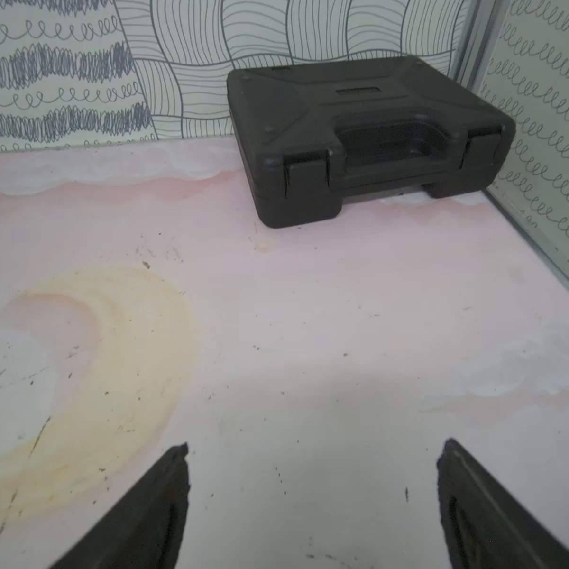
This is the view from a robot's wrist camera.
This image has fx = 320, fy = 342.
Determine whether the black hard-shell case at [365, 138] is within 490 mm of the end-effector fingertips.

Yep.

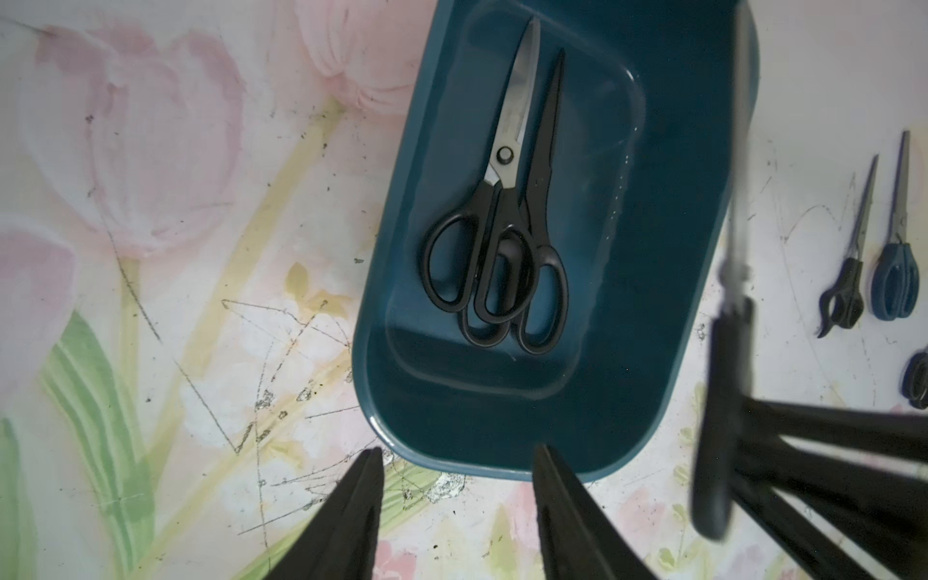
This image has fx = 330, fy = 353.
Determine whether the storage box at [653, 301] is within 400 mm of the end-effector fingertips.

Yep.

